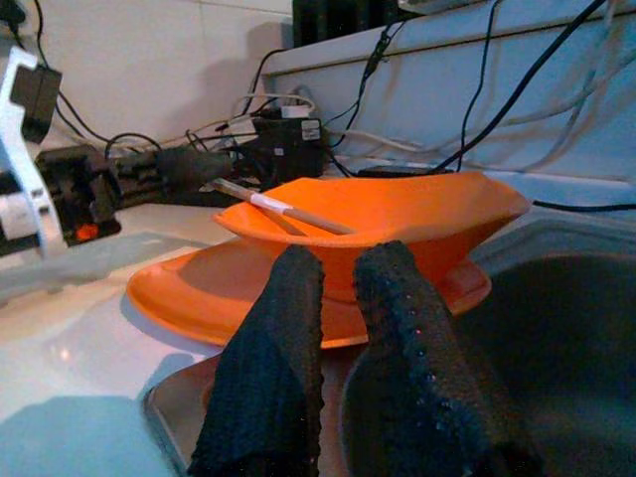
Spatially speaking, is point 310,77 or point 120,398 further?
point 310,77

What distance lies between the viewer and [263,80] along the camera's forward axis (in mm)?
872

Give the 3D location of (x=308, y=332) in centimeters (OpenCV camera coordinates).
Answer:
(-0.1, 1.8, 7.3)

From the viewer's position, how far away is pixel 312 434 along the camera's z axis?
0.06 metres

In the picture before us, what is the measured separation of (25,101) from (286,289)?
0.23 metres

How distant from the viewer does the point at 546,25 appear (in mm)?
411

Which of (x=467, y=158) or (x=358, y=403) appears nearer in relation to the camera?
(x=358, y=403)

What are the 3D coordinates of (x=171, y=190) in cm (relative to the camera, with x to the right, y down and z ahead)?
(-10.9, -3.2, 29.8)

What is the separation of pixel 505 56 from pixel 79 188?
0.46 meters

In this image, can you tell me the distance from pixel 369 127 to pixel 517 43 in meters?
0.26

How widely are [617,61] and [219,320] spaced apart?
43.7 centimetres

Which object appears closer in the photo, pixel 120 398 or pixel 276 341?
pixel 276 341

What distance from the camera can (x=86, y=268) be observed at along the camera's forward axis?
36.4 cm

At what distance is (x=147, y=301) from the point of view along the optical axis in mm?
247

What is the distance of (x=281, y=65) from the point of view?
815 mm

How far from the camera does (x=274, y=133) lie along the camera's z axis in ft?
2.29

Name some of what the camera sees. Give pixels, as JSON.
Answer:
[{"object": "bowl", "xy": [397, 214]}]

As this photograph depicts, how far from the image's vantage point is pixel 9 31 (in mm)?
593
